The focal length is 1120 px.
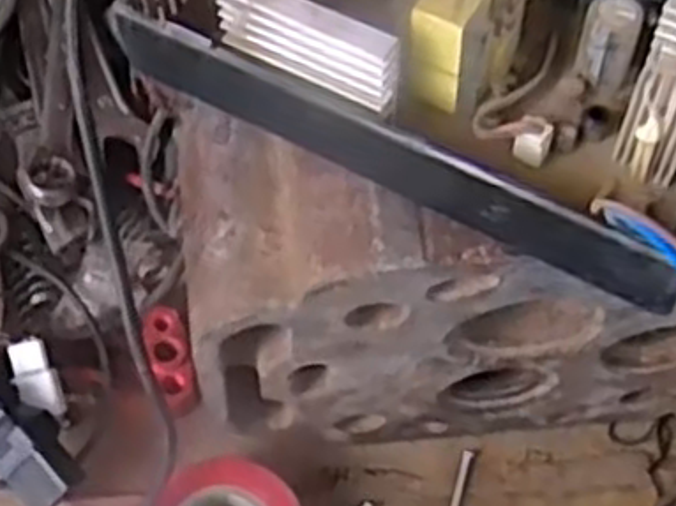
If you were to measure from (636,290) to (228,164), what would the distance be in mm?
128

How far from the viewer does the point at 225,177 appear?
1.121ft

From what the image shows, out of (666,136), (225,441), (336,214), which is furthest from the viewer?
(225,441)

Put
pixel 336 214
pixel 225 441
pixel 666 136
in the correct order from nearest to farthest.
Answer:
1. pixel 666 136
2. pixel 336 214
3. pixel 225 441

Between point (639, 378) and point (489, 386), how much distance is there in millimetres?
52

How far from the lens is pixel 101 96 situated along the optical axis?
463 millimetres

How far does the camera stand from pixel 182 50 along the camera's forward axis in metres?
0.310

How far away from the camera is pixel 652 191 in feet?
0.961

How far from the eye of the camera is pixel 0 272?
45.1cm

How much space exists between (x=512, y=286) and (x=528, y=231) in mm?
39

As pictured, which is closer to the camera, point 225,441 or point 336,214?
point 336,214

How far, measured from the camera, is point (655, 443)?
17.57 inches

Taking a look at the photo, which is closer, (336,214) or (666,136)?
(666,136)

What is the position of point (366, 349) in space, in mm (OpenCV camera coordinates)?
(8, 30, 350)

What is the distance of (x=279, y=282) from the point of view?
0.318 m

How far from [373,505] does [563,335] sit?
0.108 m

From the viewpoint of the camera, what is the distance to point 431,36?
284 millimetres

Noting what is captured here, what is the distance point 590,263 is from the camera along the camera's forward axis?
28.4 centimetres

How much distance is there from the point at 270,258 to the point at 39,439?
13.1 cm

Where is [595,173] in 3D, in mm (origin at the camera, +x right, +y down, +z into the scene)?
(65, -20, 294)

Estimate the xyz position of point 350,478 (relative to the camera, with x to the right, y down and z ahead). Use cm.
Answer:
(0.4, 8.8, 43.4)

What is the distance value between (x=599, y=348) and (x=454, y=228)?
3.48 inches
